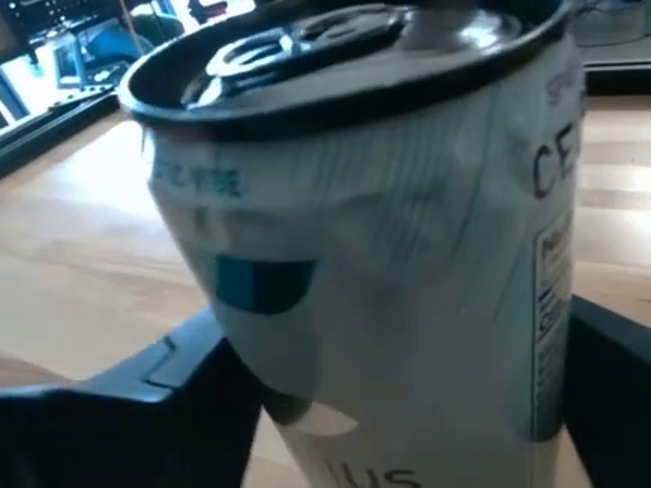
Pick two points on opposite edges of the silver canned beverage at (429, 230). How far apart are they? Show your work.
True size ≈ 5.3 cm
Opposite edges: (170, 230), (570, 230)
Apparent size = 570 - 170 = 400 px
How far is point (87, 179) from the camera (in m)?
0.459
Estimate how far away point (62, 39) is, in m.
2.063
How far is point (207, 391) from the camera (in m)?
0.065
